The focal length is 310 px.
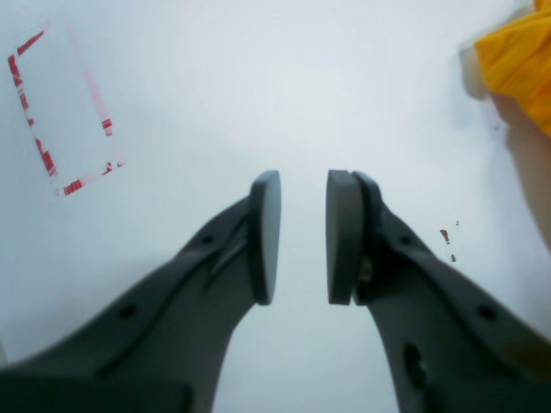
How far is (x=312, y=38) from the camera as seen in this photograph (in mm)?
220

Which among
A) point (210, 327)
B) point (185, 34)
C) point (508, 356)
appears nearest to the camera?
point (508, 356)

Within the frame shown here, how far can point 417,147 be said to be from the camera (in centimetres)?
19.7

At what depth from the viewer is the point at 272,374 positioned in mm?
253

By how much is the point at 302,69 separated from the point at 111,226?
221 millimetres

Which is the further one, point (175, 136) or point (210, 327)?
point (175, 136)

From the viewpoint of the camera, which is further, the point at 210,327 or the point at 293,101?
the point at 293,101

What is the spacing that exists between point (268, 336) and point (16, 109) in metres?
0.337

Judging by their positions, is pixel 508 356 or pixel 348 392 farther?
pixel 348 392

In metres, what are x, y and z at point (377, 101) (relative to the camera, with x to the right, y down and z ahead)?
(0.069, -0.071, 0.206)

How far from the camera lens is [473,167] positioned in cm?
18.5

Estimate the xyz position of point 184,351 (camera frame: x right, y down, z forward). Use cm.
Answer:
(-1.9, 3.1, 6.8)

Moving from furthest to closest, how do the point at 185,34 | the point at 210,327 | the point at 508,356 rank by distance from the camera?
the point at 185,34 → the point at 210,327 → the point at 508,356

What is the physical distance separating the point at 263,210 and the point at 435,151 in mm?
151

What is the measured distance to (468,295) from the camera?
2.40 inches

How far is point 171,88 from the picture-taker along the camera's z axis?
270mm

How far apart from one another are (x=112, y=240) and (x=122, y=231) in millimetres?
15

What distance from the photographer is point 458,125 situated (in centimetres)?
18.7

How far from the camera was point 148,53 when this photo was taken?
0.907 ft

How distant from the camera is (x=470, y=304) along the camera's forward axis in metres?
0.058

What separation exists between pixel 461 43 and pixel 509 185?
0.094m

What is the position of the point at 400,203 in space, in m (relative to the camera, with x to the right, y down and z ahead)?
(0.085, -0.002, 0.204)

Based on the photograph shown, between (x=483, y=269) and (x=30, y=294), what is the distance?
436 mm
